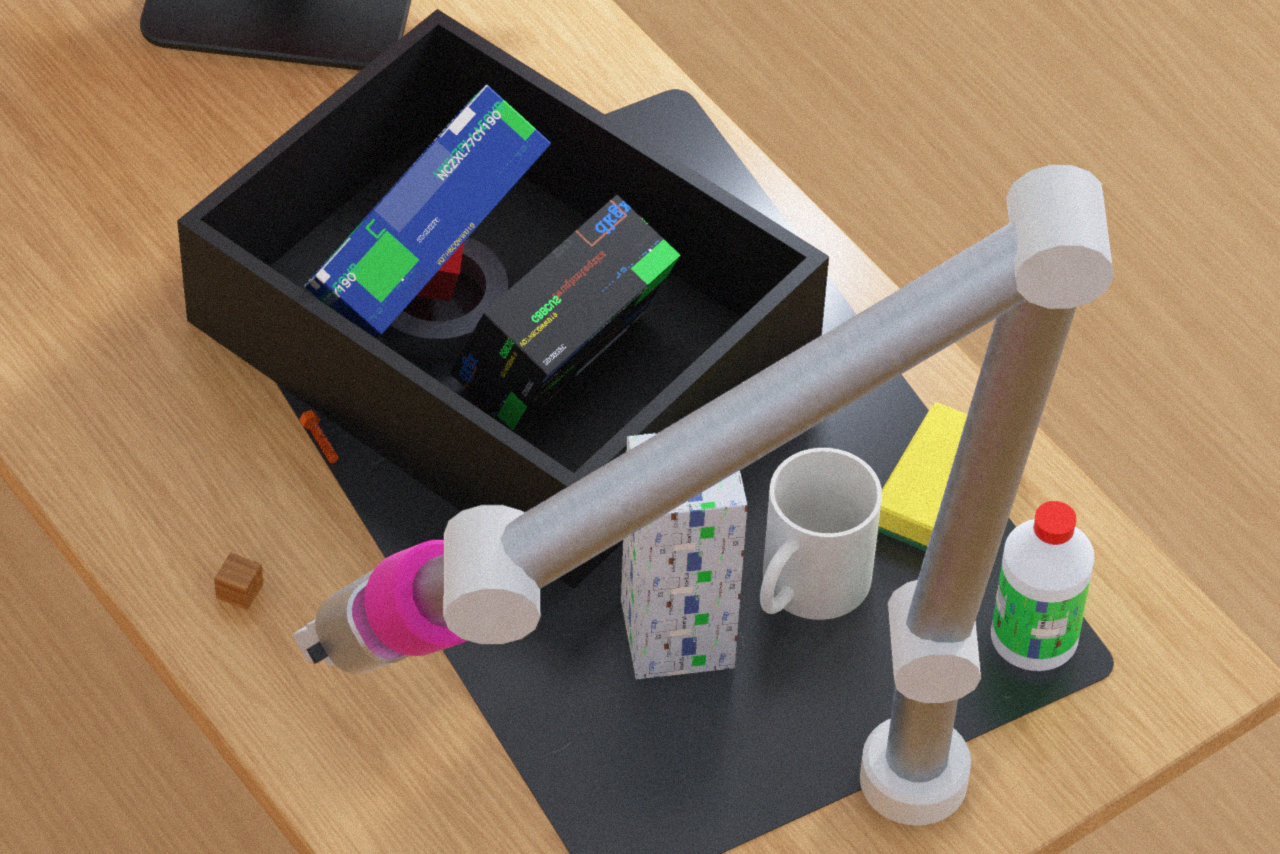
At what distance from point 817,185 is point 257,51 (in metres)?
1.17

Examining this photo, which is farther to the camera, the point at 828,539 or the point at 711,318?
the point at 711,318

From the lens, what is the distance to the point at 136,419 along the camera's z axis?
3.04m

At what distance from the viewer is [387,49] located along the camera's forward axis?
3.12 meters

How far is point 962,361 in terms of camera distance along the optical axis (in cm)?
309.7

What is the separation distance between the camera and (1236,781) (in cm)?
385.1

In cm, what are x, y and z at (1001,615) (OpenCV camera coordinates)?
(26.6, 13.9, 289.0)

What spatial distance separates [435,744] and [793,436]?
0.56 metres

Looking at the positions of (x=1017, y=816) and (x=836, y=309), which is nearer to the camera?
(x=1017, y=816)

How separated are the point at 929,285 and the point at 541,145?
2.268 ft

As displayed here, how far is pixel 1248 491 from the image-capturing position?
4.08 m

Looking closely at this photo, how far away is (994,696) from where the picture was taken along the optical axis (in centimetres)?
289.7

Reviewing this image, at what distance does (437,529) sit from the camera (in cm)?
297.9

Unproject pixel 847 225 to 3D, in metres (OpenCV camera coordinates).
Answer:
(0.227, -0.220, 4.289)

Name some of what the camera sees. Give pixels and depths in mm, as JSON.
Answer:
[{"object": "mug", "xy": [820, 534], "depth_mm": 2856}, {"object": "cube", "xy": [238, 581], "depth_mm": 2914}]

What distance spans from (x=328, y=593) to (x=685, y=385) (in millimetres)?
310

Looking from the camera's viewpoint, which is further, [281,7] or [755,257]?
[281,7]

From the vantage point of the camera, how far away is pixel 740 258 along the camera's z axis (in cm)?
306.1
